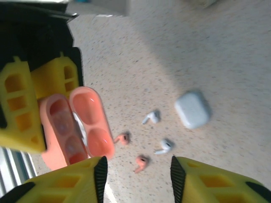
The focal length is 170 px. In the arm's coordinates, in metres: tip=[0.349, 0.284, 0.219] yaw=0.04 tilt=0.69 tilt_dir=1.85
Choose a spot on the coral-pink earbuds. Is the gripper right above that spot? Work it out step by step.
Coral-pink earbuds: pixel (123, 138)
Where the gripper would land: (161, 147)
Gap right in the picture: about -0.066 m
Gap up in the picture: about 0.016 m
Picture right, in the arm's axes = (cos(yaw), sin(yaw)) = (cos(0.04), sin(0.04)) = (0.999, 0.040)
Picture up, in the arm's axes = (-sin(yaw), cos(yaw)) = (-0.040, 0.999)
Move = gap right * picture right + gap up * picture up = -0.066 * (0.999, 0.040) + 0.016 * (-0.040, 0.999) = (-0.067, 0.013) m
Goal = tip + move = (0.349, 0.284) + (-0.067, 0.013) = (0.282, 0.297) m
Distance to move = sqrt((-0.067)^2 + 0.013^2) = 0.068 m
Lined up (within 0.02 m)? 0.068 >= 0.02, so no
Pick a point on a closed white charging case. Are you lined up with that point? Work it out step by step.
Closed white charging case: pixel (192, 109)
Where the gripper would land: (161, 147)
Gap right in the picture: about 0.055 m
Gap up in the picture: about 0.061 m
Picture right, in the arm's axes = (cos(yaw), sin(yaw)) = (cos(0.04), sin(0.04)) = (0.999, 0.040)
Picture up, in the arm's axes = (-sin(yaw), cos(yaw)) = (-0.040, 0.999)
Move = gap right * picture right + gap up * picture up = 0.055 * (0.999, 0.040) + 0.061 * (-0.040, 0.999) = (0.053, 0.063) m
Goal = tip + move = (0.349, 0.284) + (0.053, 0.063) = (0.402, 0.347) m
Distance to move = sqrt(0.053^2 + 0.063^2) = 0.082 m
Lined up (within 0.02 m)? 0.082 >= 0.02, so no
